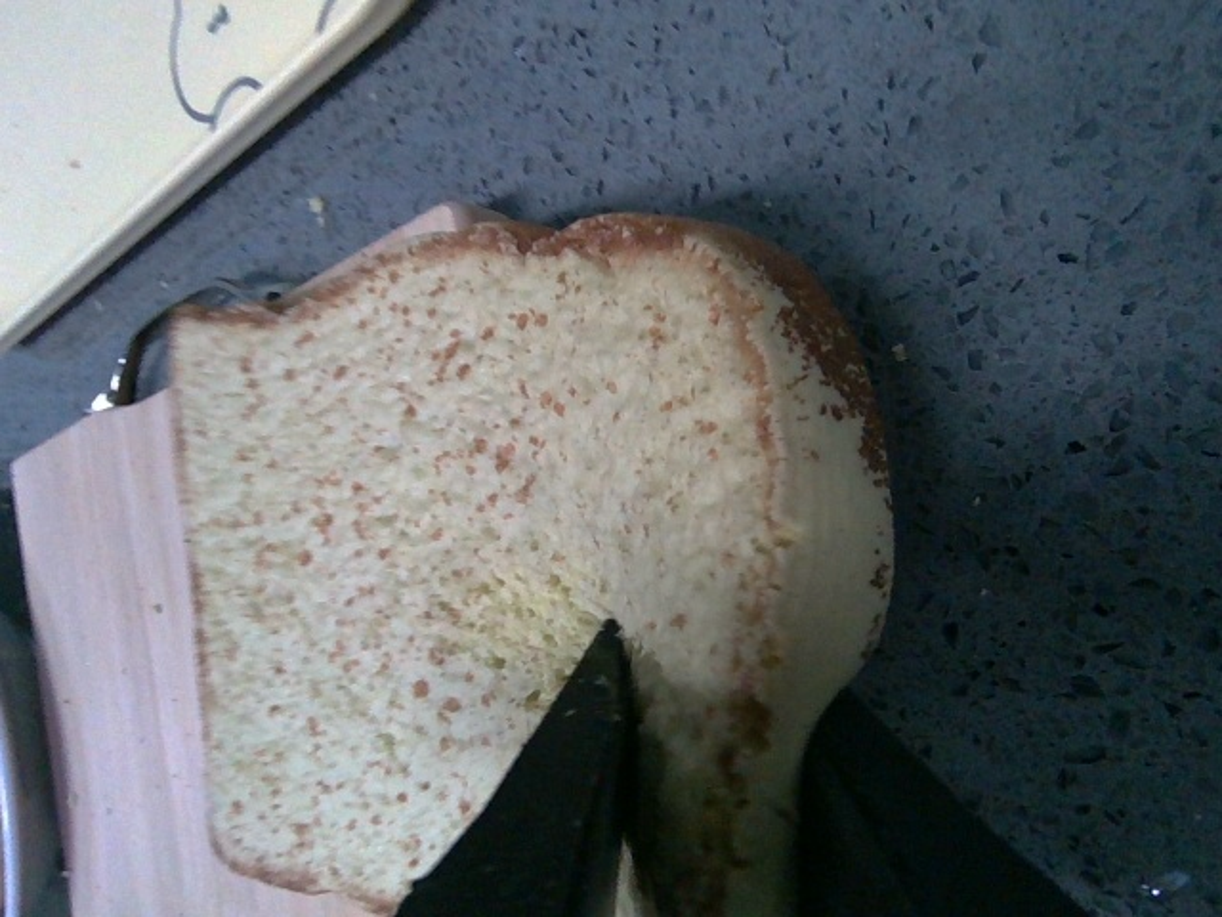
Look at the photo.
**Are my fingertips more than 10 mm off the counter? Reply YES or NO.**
YES

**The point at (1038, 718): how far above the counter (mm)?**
0 mm

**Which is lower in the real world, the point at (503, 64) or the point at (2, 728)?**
the point at (503, 64)

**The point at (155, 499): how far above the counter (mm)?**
16 mm

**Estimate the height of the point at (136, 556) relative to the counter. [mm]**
16 mm

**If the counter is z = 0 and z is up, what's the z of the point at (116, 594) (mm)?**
16 mm

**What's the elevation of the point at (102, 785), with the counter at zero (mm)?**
15 mm

